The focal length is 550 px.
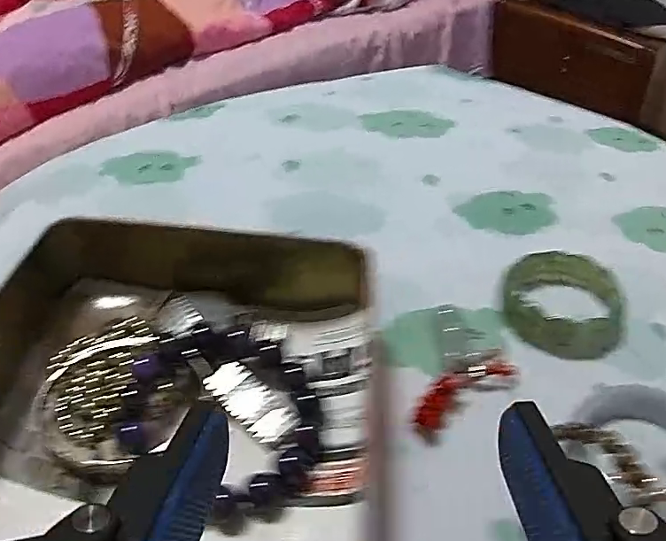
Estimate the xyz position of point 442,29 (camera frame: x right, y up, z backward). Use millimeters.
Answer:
(288, 647, -1342)

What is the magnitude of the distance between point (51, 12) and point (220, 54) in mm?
340

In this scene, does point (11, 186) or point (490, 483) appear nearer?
point (490, 483)

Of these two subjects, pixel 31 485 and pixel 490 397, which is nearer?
pixel 31 485

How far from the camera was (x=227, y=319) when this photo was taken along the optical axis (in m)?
0.23

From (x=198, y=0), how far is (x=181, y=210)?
2.796 feet

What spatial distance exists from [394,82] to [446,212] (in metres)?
0.18

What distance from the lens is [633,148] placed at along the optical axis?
0.38 metres

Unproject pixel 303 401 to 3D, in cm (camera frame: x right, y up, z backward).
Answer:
(-1.1, -4.9, -20.1)

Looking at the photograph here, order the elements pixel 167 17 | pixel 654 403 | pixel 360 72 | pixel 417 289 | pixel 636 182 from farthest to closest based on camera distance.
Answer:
pixel 360 72, pixel 167 17, pixel 636 182, pixel 417 289, pixel 654 403

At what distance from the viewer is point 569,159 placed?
0.37 meters

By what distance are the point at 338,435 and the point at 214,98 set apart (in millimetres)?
834

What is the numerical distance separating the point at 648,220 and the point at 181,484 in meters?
0.33

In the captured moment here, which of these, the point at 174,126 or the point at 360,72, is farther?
the point at 360,72

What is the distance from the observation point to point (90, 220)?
229 mm

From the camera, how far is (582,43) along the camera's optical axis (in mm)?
1353

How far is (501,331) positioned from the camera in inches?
9.72

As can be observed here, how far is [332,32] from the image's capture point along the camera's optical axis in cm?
112.1

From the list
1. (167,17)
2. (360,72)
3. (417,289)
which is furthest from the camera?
(360,72)

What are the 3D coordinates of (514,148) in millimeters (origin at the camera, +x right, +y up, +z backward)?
(131, 89, -375)

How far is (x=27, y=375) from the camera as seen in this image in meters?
0.21

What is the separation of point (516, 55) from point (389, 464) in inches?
63.17

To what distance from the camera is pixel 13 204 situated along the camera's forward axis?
12.70 inches
